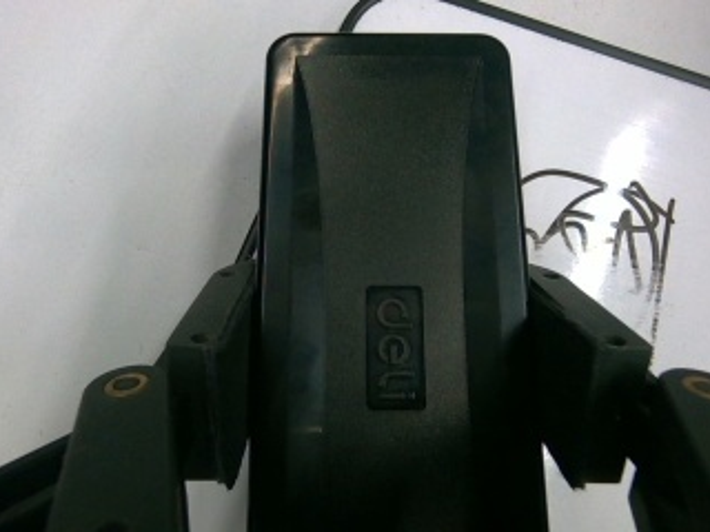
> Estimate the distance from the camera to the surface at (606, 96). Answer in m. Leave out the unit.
0.130
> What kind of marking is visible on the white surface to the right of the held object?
There are dark, handwritten-looking strokes that are partly smeared.
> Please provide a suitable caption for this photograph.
A robotic gripper holds a black object above a white surface.
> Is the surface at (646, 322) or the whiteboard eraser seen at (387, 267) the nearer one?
whiteboard eraser seen at (387, 267)
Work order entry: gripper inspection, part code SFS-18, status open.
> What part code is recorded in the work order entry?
The recorded part code is SFS-18.
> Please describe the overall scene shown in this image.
A black, rounded rectangular object with a brand name on it sits between two dark gripper fingers. Behind it is a glossy white surface with some dark scribbles and a bright reflection. A dark cable or cord runs across the top of the view.
